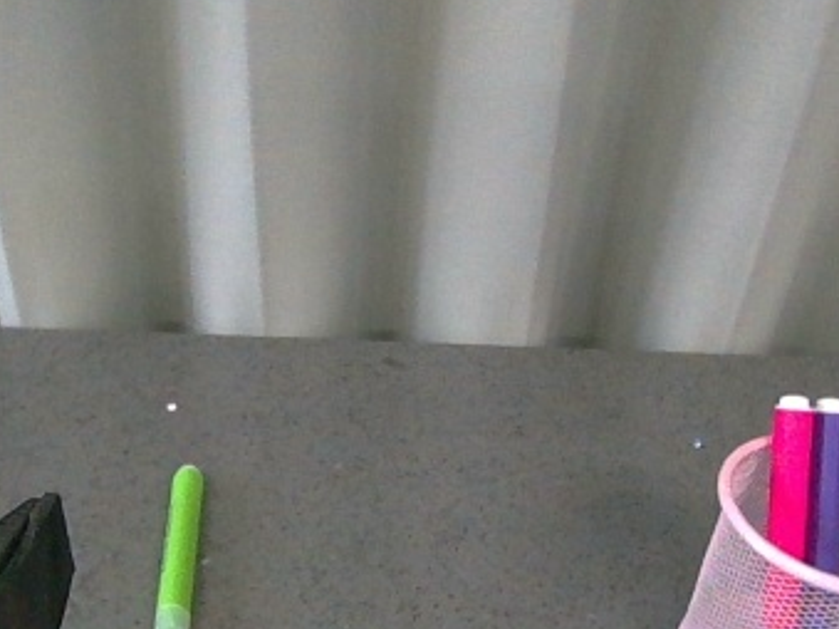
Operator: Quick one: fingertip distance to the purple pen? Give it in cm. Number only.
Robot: 33.3
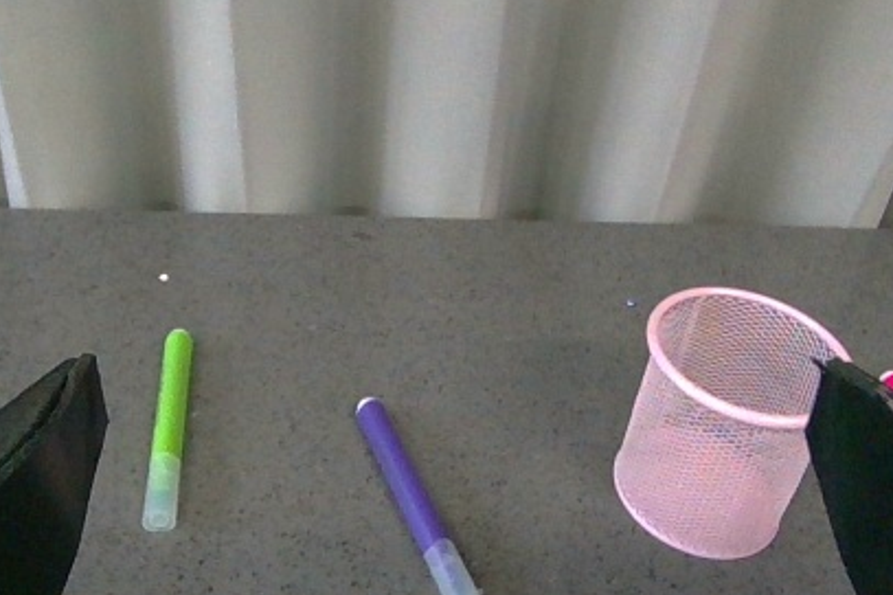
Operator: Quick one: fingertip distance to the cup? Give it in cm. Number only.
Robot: 31.6
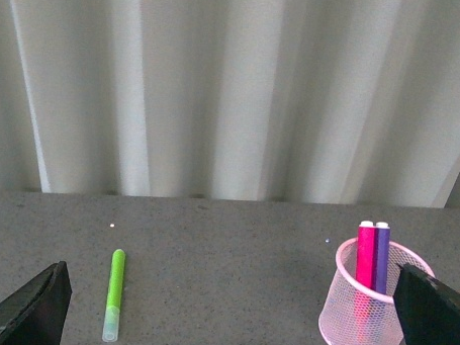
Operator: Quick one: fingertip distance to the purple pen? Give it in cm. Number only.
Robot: 33.0
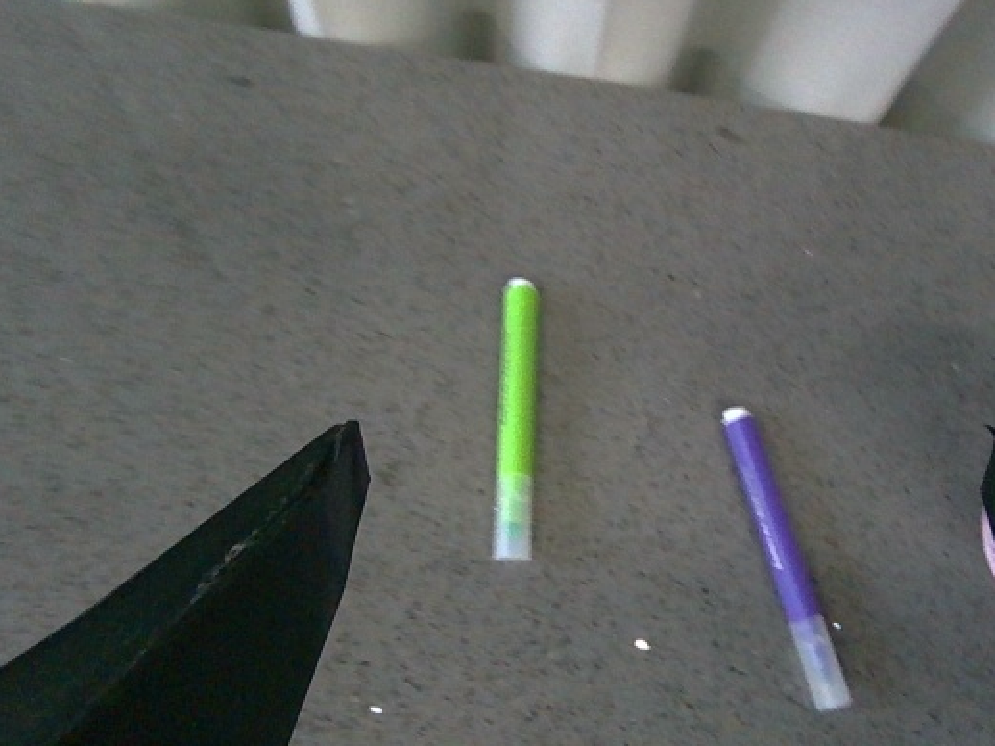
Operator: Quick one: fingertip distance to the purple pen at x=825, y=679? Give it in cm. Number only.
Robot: 27.2
